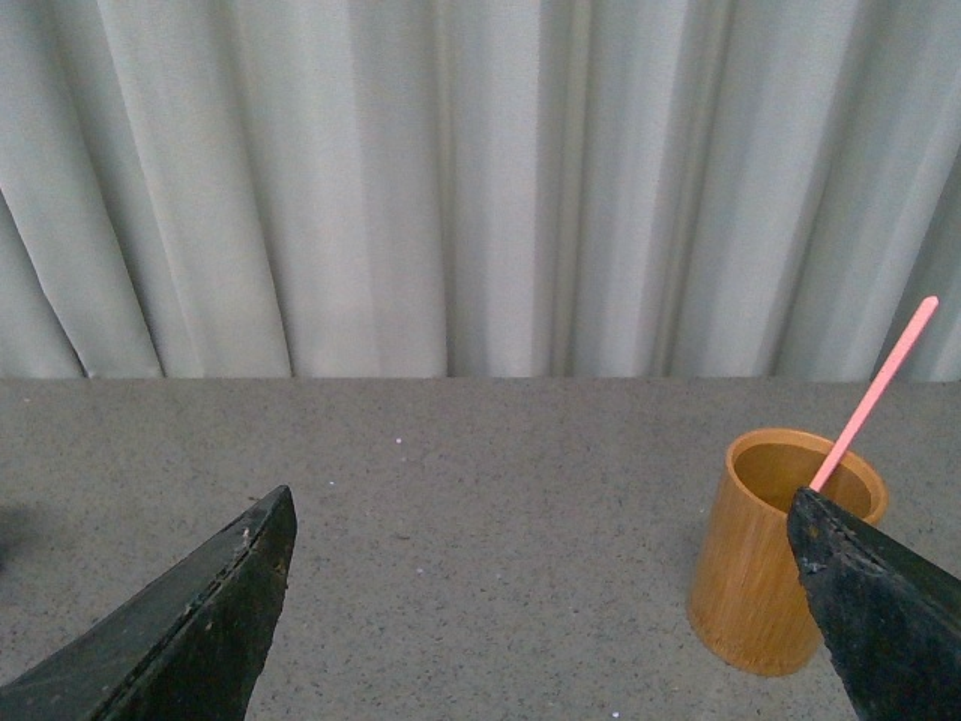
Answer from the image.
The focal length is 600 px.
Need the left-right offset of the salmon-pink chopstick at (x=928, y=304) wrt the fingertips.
23.5 cm right to line up with the salmon-pink chopstick at (x=928, y=304).
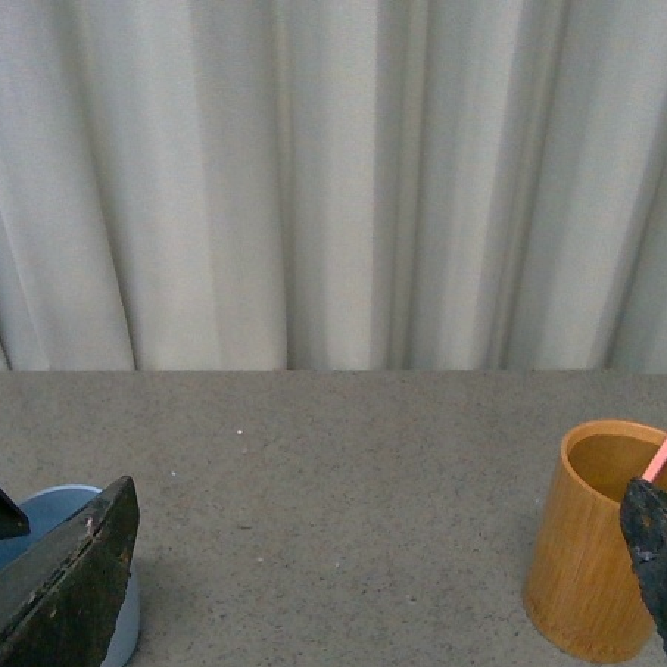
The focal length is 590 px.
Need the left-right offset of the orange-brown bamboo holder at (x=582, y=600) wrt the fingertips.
14.6 cm right to line up with the orange-brown bamboo holder at (x=582, y=600).
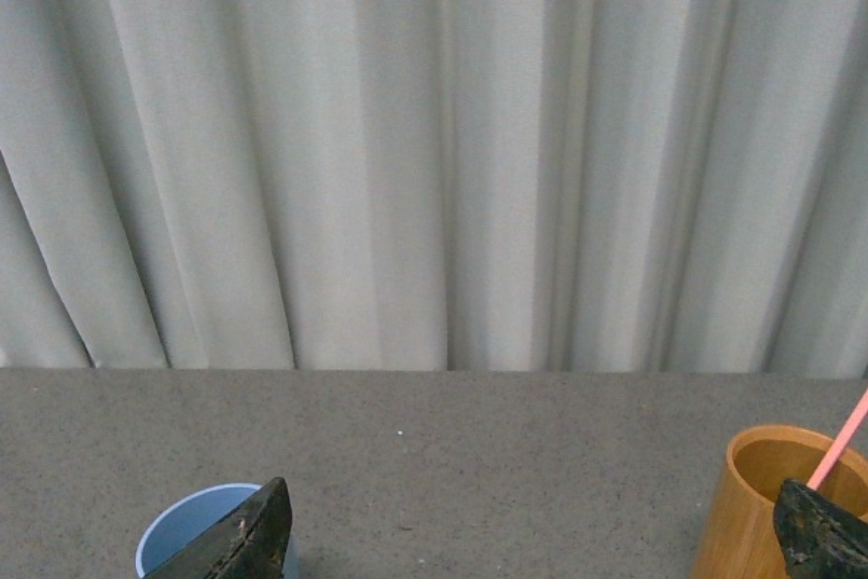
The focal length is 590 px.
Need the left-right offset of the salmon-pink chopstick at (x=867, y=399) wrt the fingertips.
21.6 cm right to line up with the salmon-pink chopstick at (x=867, y=399).
